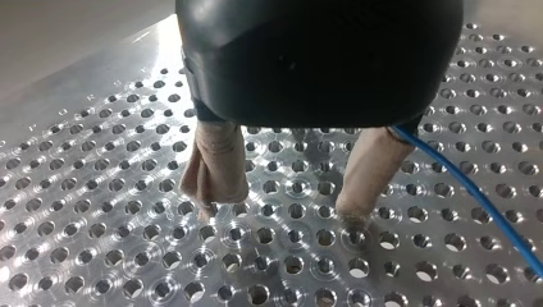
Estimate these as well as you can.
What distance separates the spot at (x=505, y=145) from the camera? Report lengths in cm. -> 20.4
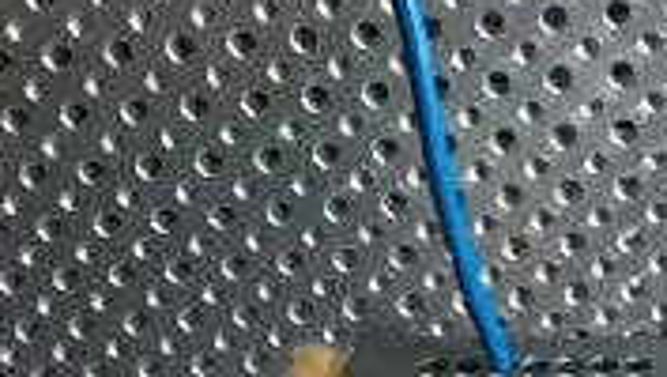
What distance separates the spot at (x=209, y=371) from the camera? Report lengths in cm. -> 43.4
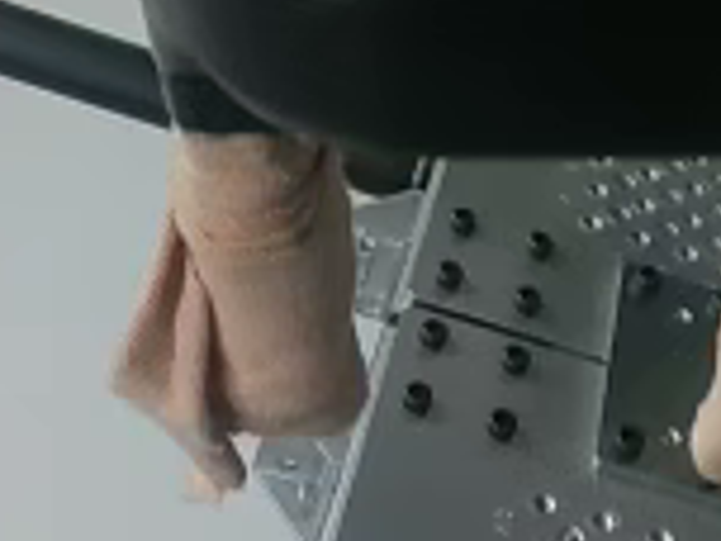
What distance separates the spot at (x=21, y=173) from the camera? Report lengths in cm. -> 135.1
